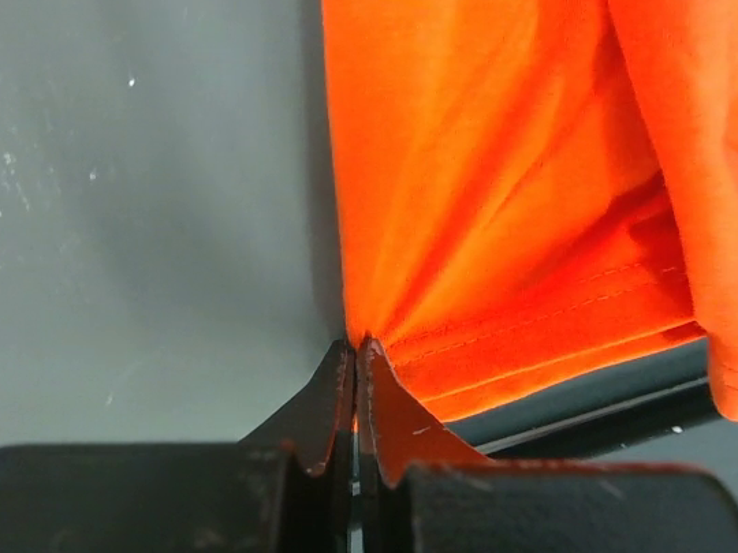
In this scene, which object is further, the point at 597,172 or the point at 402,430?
the point at 597,172

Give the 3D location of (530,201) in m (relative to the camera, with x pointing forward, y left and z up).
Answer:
(0.141, -0.042, 0.020)

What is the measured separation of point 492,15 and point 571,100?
0.03 metres

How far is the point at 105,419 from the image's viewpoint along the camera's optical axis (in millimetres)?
143

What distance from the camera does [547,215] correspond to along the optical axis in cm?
14.3

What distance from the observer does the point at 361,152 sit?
126 millimetres

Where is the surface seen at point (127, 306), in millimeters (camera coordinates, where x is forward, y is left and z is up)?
(133, 61, -8)

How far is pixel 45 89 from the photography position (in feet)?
0.36

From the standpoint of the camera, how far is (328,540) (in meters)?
0.06

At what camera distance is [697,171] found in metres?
0.13

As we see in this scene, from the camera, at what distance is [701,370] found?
0.19 m

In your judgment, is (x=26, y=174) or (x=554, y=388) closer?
(x=26, y=174)

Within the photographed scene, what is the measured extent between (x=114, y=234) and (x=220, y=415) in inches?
2.33

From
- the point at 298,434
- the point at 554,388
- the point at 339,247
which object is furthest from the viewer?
the point at 554,388

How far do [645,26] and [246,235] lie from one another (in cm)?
10.4

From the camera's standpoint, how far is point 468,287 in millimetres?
147

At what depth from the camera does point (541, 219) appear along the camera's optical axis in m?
0.14

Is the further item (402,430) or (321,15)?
(321,15)

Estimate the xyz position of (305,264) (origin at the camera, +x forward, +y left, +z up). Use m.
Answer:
(0.139, 0.017, 0.003)

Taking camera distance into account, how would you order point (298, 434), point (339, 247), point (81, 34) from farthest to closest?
1. point (339, 247)
2. point (81, 34)
3. point (298, 434)

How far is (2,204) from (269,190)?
0.06 m

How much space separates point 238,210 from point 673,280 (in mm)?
123

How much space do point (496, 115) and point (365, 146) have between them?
0.109 feet
